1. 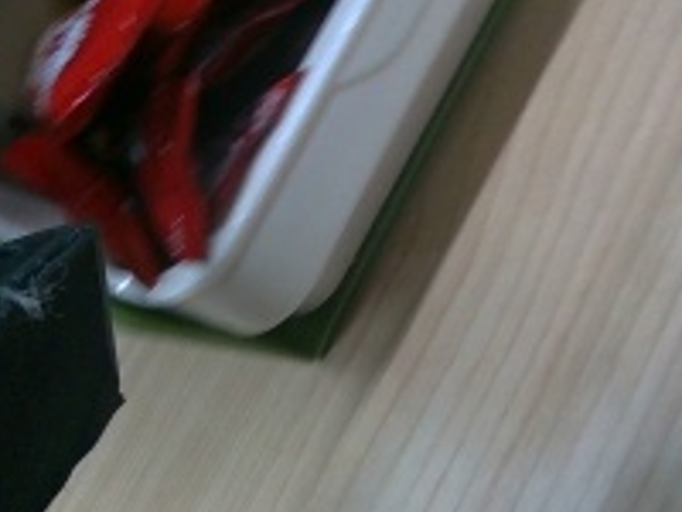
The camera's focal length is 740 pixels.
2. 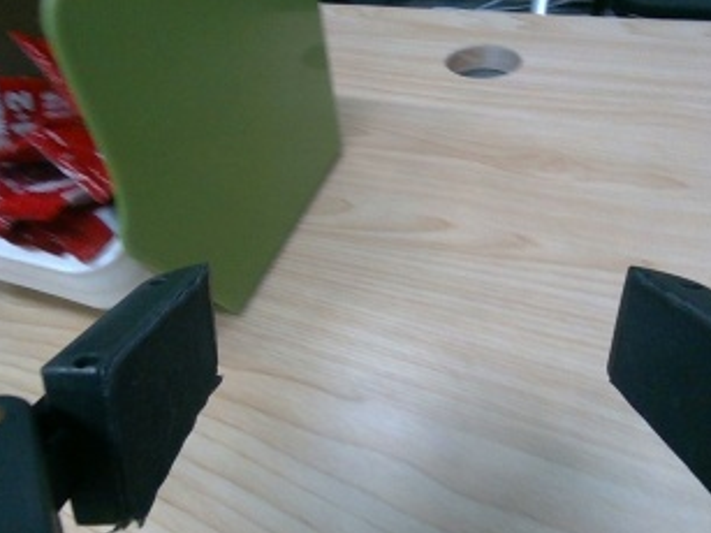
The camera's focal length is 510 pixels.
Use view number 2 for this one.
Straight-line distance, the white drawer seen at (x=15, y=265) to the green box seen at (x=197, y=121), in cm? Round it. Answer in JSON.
{"estimate_cm": 7}
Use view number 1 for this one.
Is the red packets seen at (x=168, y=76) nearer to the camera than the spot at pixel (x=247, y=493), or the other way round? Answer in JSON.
{"estimate": "red packets seen at (x=168, y=76)"}
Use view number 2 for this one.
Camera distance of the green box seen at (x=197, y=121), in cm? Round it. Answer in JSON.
{"estimate_cm": 16}
